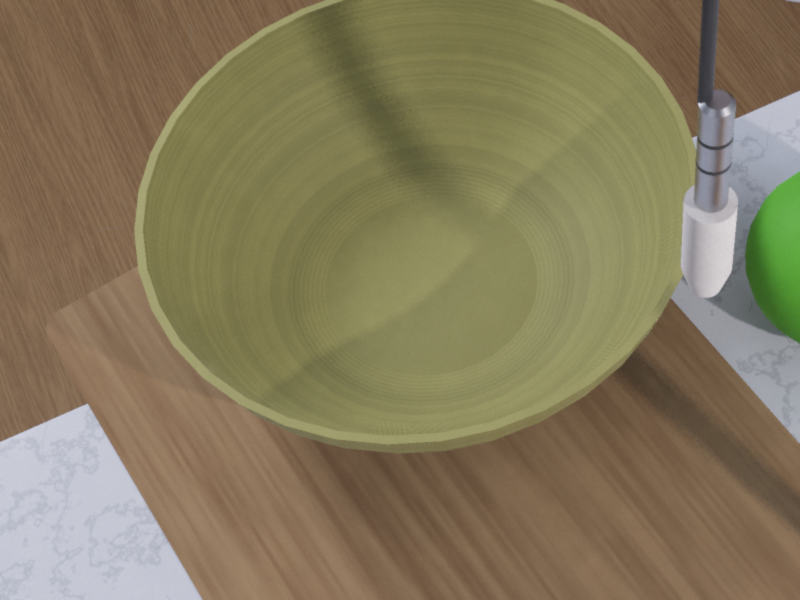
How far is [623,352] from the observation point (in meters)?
0.51

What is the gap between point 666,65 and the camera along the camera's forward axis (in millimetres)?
1448

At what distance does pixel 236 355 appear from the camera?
0.57 m

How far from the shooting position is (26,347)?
1.37 metres

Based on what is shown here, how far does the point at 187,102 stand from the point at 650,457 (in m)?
0.21

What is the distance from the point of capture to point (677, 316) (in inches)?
23.24

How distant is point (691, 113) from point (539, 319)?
0.87 meters

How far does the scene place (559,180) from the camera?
24.16 inches

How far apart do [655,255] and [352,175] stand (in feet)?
0.43

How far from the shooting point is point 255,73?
61.0cm

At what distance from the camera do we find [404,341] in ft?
1.95

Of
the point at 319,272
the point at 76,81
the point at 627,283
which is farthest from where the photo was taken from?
the point at 76,81

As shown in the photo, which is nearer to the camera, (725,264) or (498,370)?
(725,264)

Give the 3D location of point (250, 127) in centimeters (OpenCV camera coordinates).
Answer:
(-5.7, -6.6, 61.5)

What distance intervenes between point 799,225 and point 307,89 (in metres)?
0.20

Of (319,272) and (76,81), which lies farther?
(76,81)

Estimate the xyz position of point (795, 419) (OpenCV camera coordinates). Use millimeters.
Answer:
(138, 42, 563)

